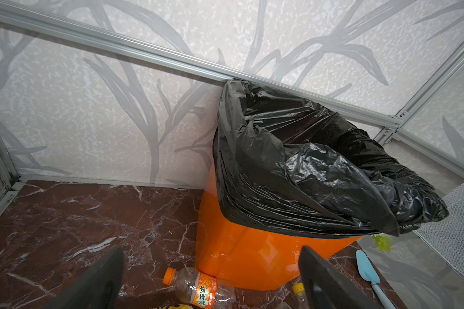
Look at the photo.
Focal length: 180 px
Moving straight along its axis, the tool tip reaches the level of the orange bin near (247, 256) after 0.163 m.
The planar move that aligns the end effector with the orange-label bottle near (205, 284) is 0.008 m to the left and 0.306 m down.
To line the gripper up with the orange bin near (247, 256), it needs to move 0.074 m to the right.
Counting only the direction the gripper points, the orange-label bottle near (205, 284) is ahead of the jaw tips by 0.160 m.
